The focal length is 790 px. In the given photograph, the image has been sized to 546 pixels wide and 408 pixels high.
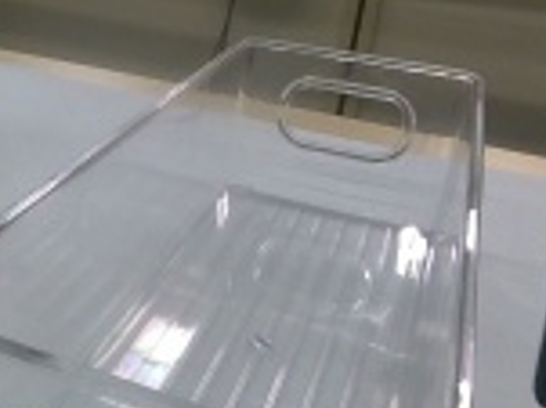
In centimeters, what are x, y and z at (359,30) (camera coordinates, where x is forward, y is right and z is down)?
(153.7, 15.2, -32.3)

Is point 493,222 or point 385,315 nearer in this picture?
point 385,315

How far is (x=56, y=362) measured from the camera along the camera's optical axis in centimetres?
12.9

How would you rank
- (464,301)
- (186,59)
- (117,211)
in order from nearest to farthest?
(464,301), (117,211), (186,59)

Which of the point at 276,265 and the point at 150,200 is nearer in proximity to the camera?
the point at 150,200

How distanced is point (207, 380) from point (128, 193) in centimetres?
6.4

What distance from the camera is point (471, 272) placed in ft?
0.586

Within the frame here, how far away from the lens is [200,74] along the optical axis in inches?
11.68

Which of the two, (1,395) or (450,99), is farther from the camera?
(450,99)

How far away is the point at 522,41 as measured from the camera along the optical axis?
1.490m

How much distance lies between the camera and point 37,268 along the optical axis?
19.2 centimetres

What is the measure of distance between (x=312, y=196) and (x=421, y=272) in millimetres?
72

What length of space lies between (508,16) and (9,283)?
1.414m

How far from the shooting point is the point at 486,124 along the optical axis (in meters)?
1.563

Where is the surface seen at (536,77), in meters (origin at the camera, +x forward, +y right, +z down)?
(1.513, 0.444, -0.221)

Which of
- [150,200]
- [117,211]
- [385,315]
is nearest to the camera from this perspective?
[117,211]

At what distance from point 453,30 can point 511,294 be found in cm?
123.7

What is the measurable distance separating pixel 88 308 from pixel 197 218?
0.110 m

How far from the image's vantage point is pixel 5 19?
162.2 centimetres

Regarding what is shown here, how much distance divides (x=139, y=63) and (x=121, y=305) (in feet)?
4.624

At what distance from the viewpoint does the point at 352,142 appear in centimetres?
46.1

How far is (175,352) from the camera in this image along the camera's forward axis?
10.13 inches

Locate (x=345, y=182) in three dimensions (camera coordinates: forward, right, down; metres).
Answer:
(0.394, 0.032, -0.010)
